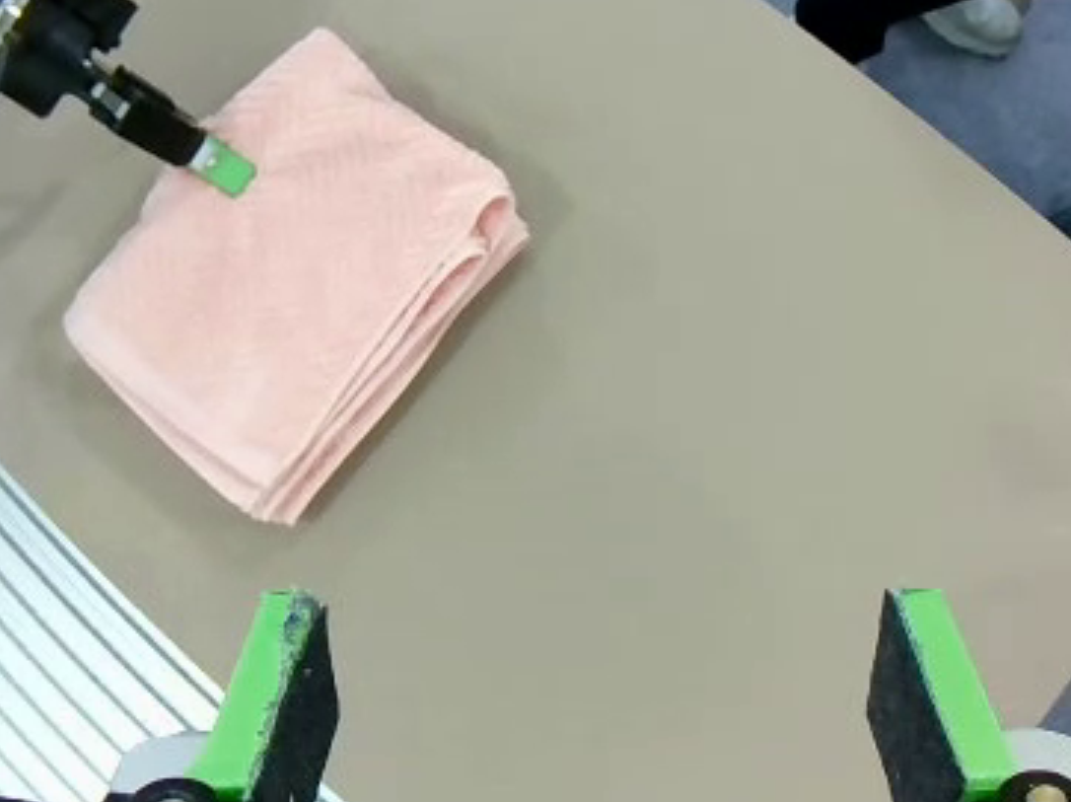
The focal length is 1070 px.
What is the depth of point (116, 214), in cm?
71.4
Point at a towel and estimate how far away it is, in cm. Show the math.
Position in the image: (312, 267)
Edges: (159, 436), (422, 116)
Size in pixels = √((422 - 159)² + (436 - 116)²) = 414 px
Actual size ≈ 25.7 cm
Distance = focal length · actual size / size in pixels = 1070 · 25.7 / 414 = 66.4 cm
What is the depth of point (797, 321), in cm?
68.9
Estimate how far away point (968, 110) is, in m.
1.67
